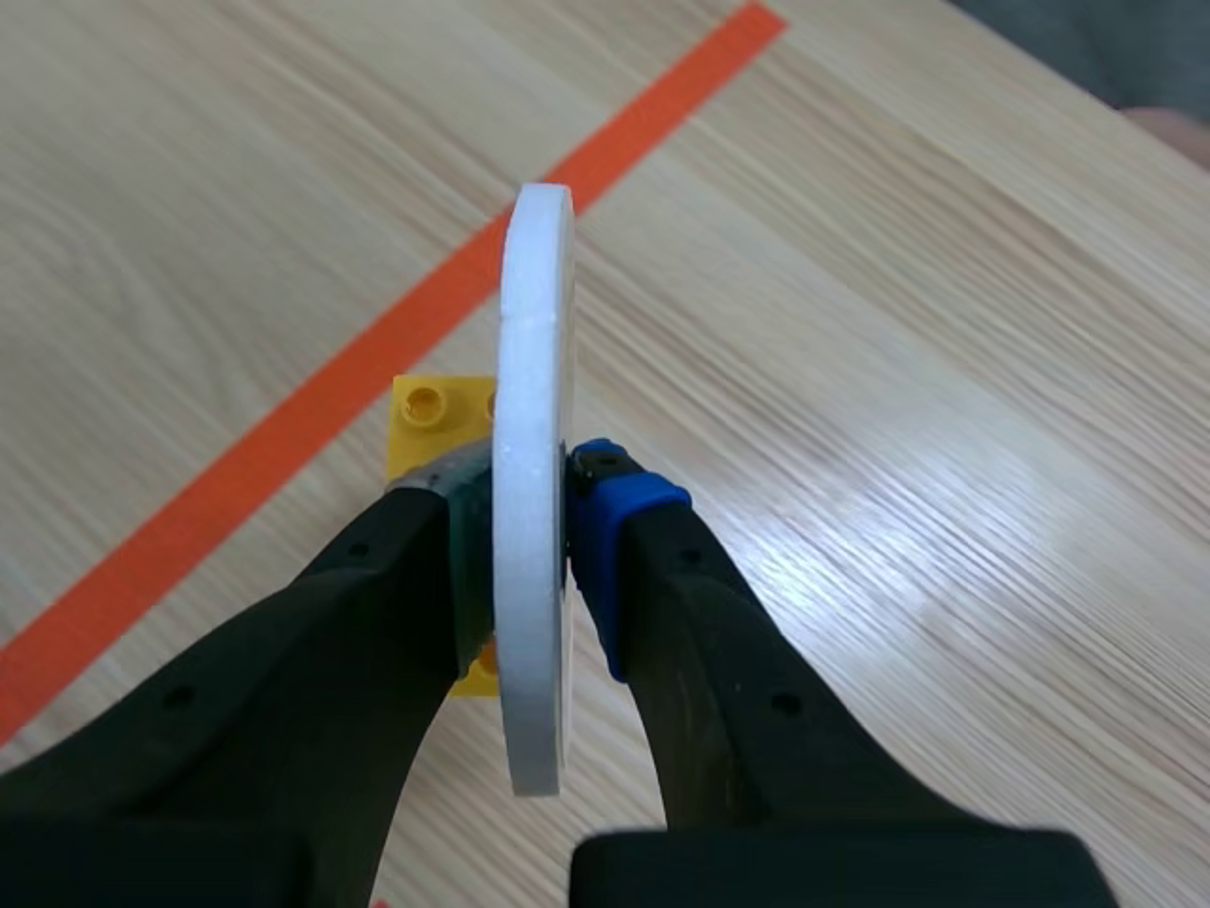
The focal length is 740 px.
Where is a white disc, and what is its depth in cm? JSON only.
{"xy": [539, 244], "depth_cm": 9.6}
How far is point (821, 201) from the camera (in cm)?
27.6
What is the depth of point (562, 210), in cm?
10.1
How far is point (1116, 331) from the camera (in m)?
0.274
